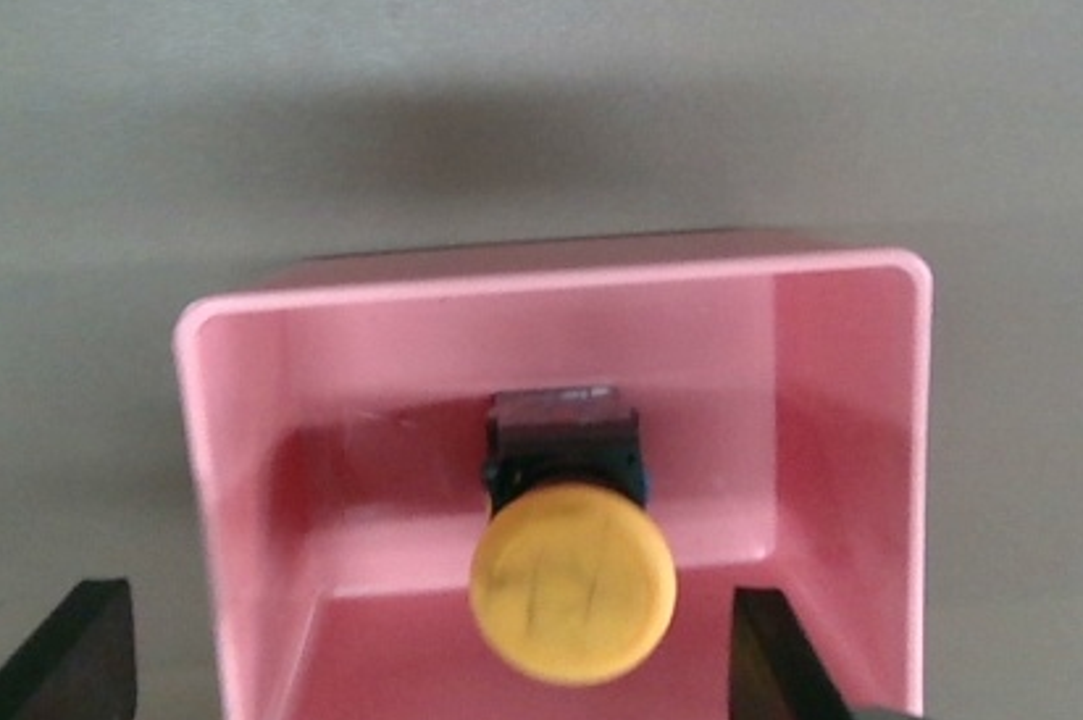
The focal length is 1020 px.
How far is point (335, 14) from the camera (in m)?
0.25
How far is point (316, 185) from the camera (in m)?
0.26
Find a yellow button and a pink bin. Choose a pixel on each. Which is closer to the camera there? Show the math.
Yellow button: pixel (574, 579), depth ≈ 19.1 cm
Pink bin: pixel (768, 358), depth ≈ 27.1 cm
Comparison: 19.1 < 27.1
Answer: yellow button
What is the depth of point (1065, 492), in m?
0.29
